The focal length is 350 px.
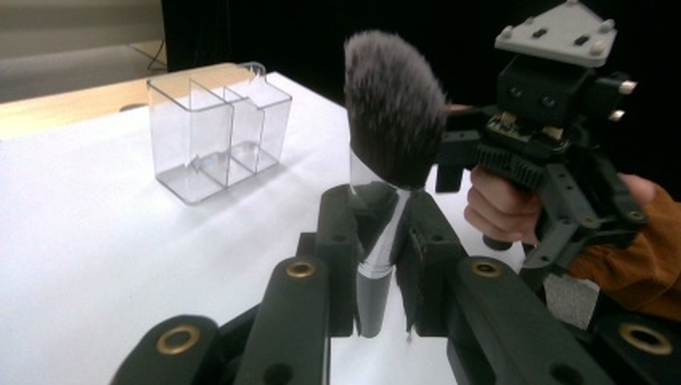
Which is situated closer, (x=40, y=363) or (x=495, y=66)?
(x=40, y=363)

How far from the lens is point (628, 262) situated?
27.4cm

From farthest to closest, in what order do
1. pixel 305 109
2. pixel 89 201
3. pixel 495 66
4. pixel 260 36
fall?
pixel 260 36 → pixel 495 66 → pixel 305 109 → pixel 89 201

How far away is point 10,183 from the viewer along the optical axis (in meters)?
0.292

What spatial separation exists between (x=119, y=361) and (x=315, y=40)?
42.50 inches

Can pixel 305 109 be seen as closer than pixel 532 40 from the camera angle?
No

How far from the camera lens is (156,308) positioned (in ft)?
0.805

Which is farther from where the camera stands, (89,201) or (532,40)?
(89,201)

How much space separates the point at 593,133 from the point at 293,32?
1110mm

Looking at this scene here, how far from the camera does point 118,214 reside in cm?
29.8

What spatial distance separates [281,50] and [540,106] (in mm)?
1143

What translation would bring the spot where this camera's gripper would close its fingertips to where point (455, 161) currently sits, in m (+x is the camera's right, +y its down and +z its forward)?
(0.066, -0.028, 0.116)

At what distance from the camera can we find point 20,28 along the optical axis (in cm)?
116.3

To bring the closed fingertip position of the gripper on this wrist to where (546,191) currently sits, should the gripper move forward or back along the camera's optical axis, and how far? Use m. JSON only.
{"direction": "forward", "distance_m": 0.081}

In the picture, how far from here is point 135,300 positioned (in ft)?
0.804

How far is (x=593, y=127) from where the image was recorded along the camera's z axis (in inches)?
8.33

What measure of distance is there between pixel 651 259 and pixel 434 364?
0.613 ft

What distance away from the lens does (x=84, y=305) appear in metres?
0.233

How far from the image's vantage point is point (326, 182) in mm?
412

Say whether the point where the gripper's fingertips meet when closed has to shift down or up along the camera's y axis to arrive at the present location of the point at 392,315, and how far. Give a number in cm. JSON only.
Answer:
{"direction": "down", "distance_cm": 9.6}

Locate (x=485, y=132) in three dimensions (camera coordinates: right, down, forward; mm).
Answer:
(96, -40, 230)

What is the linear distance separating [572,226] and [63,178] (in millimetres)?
389

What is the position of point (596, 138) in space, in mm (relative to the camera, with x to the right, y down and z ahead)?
(152, -32, 205)

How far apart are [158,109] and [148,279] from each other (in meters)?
0.137

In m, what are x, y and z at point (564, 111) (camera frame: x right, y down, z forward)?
(0.126, -0.046, 0.196)

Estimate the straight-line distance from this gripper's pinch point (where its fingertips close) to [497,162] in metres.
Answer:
0.145

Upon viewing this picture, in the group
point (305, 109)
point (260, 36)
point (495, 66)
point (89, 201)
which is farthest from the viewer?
point (260, 36)
